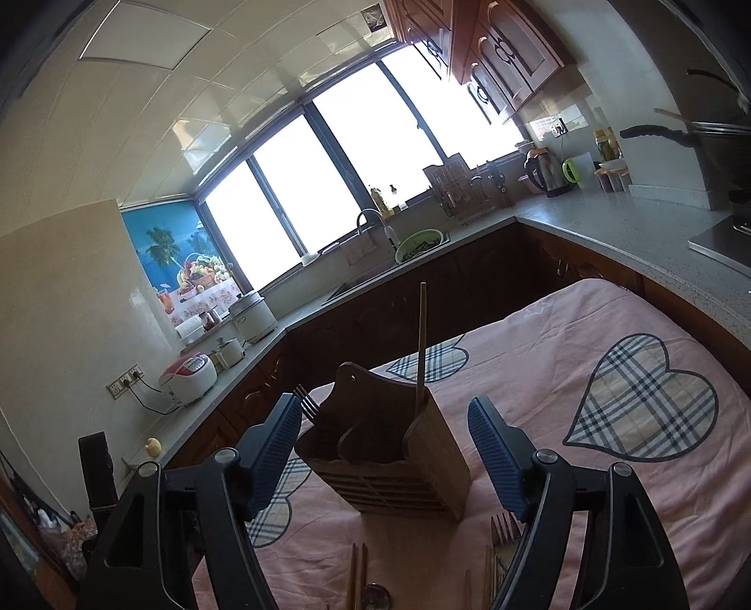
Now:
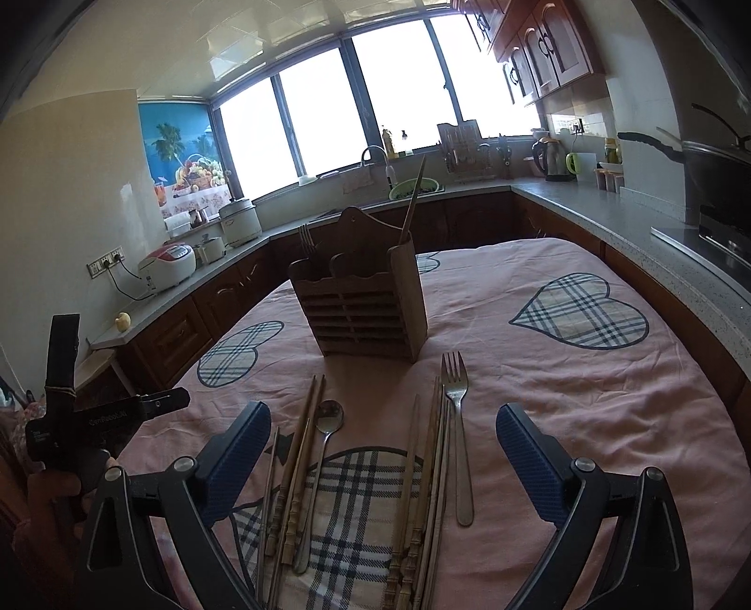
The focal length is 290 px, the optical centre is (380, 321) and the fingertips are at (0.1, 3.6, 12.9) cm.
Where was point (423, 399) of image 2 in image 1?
[474, 573]
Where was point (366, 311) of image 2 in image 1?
[394, 489]
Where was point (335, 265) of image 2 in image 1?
[345, 450]
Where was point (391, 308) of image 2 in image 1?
[422, 489]
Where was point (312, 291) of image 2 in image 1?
[329, 469]
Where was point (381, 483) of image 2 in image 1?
out of view
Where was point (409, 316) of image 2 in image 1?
[445, 487]
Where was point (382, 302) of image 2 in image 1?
[411, 485]
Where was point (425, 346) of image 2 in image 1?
[470, 497]
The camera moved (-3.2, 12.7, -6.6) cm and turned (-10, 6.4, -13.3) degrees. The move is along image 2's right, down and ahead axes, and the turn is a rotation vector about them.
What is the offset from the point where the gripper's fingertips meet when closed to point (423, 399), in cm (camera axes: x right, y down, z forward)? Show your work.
Match in image 1: (474, 573)
Lens distortion: too large to triangulate
Depth by eye ≈ 28.9 cm
Right of the camera ≈ 4.4 cm
Down from the camera ≈ 8.0 cm
From the fingertips = (right, down, depth) - fingertips = (4.4, 8.0, 28.9) - (0.1, 3.6, 12.9) = (4.3, 4.4, 16.0) cm
Between the fingers? no
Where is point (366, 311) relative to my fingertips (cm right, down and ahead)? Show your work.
Match in image 1: (394, 489)
Lens distortion: too large to triangulate
Depth by eye ≈ 33.8 cm
Right of the camera = (x - centre x) × depth / focal length = (366 - 380) × 33.8 / 290 = -1.6 cm
Down from the camera = (y - centre y) × depth / focal length = (311 - 321) × 33.8 / 290 = -1.2 cm
From the fingertips = (right, down, depth) - fingertips = (-1.6, -1.2, 33.8) - (0.1, 3.6, 12.9) = (-1.7, -4.8, 20.9) cm
Between the fingers? no
